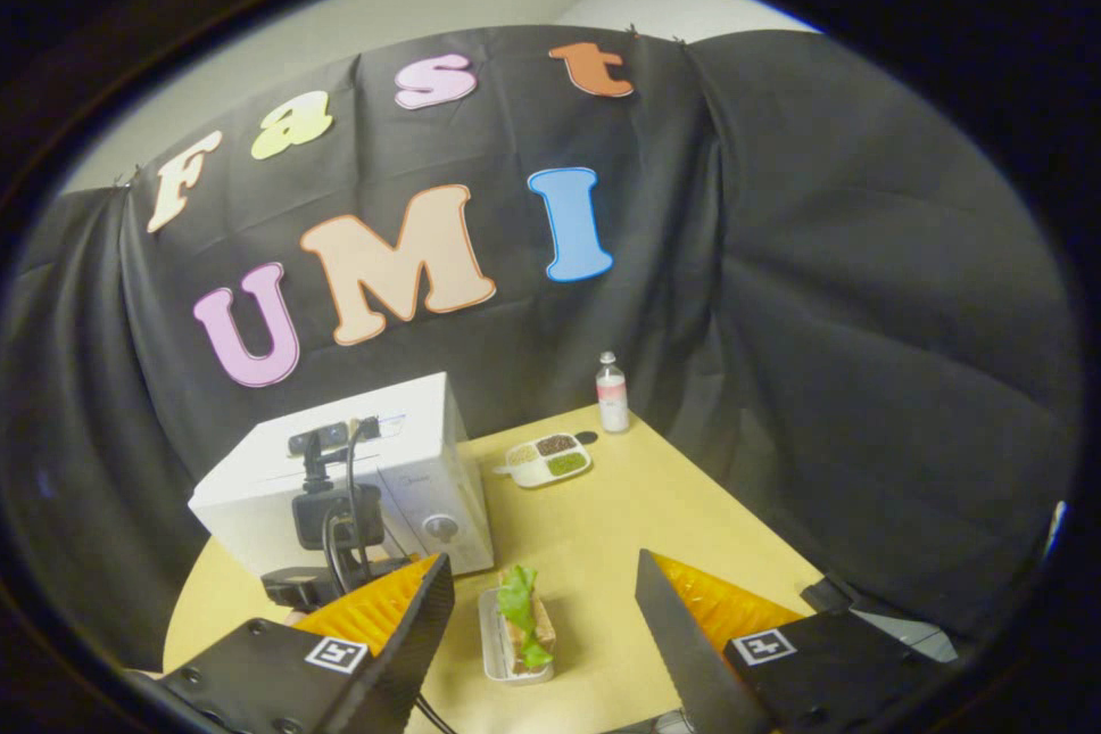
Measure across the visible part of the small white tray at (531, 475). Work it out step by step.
Real size ≈ 18.1 cm
Edges: (497, 474), (585, 449)
Size in the image = √((585 - 497)² + (474 - 449)²) = 91 px
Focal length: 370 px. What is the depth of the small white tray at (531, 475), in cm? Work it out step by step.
Depth = focal length · real size / size in the image = 370 · 18.1 / 91 = 73.6 cm
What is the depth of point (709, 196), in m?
0.69
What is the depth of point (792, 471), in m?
0.77
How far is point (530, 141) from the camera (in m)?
0.59
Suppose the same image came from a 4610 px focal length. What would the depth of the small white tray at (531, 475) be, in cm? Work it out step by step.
Depth = focal length · real size / size in the image = 4610 · 18.1 / 91 = 916.9 cm
